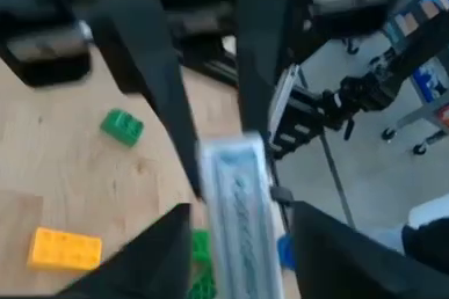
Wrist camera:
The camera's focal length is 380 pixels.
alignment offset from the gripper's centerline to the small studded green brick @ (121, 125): Left: 11.7 centimeters, down: 8.0 centimeters.
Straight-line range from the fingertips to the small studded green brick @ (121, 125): 38.7 centimeters.
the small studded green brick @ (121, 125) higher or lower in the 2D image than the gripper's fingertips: Higher.
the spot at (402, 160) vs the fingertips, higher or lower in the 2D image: Higher.
